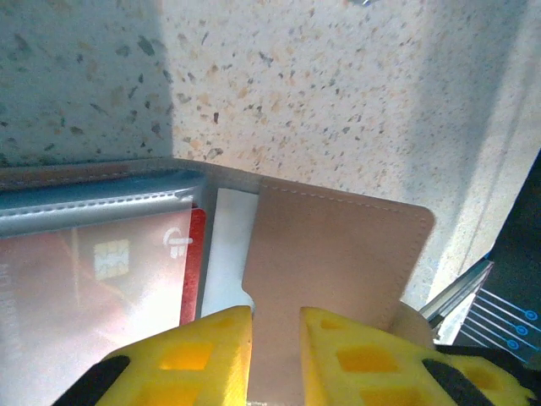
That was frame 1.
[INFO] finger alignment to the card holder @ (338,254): right by 2.1 centimetres, up by 0.8 centimetres
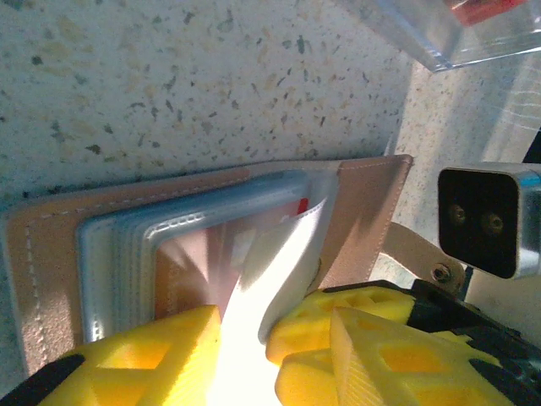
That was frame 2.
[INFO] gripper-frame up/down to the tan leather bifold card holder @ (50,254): up by 3.5 centimetres
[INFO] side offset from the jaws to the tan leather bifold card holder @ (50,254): left by 4.4 centimetres
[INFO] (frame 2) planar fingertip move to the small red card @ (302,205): right by 0.9 centimetres, up by 2.2 centimetres
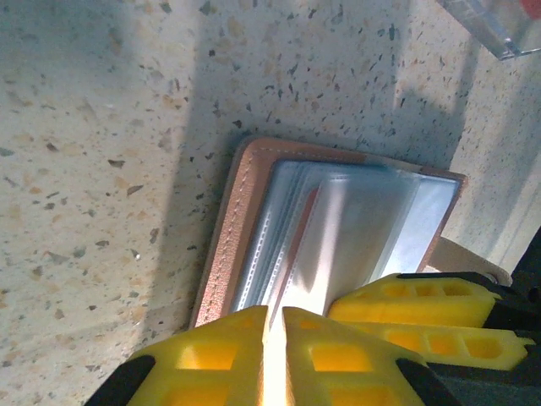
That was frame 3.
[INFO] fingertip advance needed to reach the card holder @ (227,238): 1.0 centimetres
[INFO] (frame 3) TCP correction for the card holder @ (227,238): left by 1.4 centimetres, up by 2.2 centimetres
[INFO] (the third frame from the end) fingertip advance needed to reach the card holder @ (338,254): 2.3 centimetres
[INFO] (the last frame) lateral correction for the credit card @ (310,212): right
